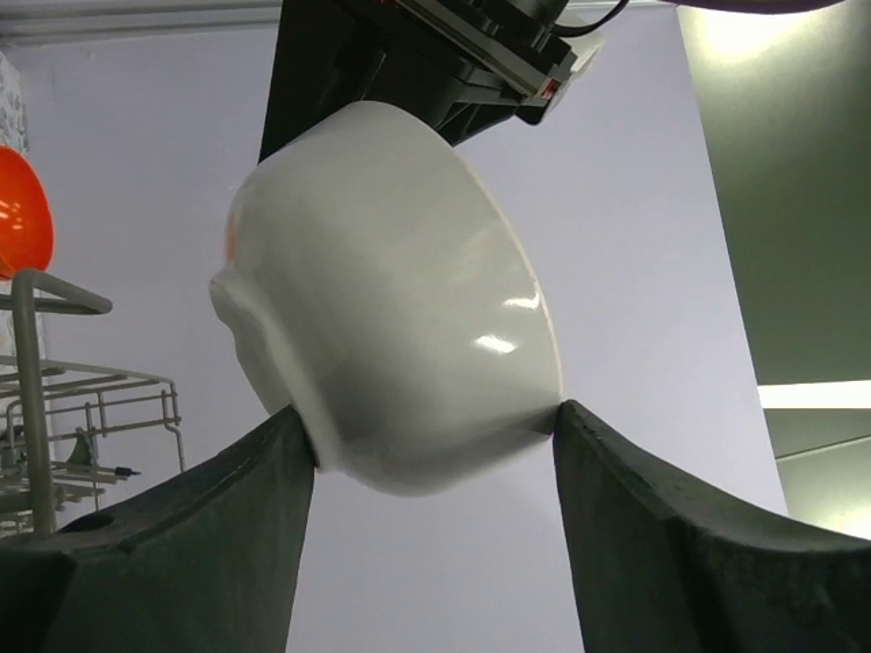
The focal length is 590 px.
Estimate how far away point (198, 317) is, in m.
0.72
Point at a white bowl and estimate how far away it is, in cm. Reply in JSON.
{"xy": [379, 299], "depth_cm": 11.8}
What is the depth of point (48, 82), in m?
0.73
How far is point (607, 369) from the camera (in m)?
0.79
